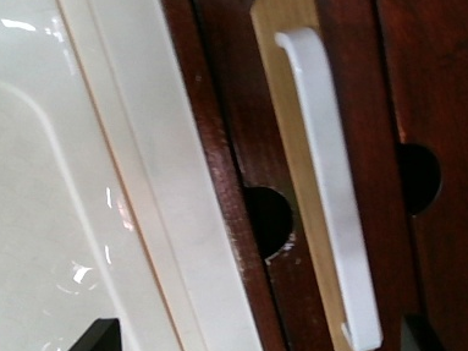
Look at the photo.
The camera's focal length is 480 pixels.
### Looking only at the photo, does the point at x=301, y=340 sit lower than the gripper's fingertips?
Yes.

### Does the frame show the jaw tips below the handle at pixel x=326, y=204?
Yes.

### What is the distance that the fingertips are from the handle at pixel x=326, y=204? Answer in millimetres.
Approximately 59 mm.

